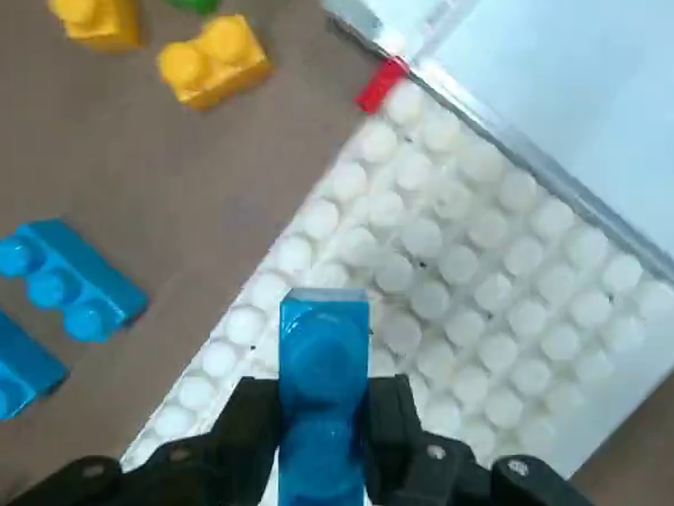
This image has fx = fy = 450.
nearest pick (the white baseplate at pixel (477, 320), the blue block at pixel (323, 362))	The blue block
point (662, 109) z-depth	29 centimetres
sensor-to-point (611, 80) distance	29 centimetres
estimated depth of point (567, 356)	31 centimetres
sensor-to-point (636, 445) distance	35 centimetres
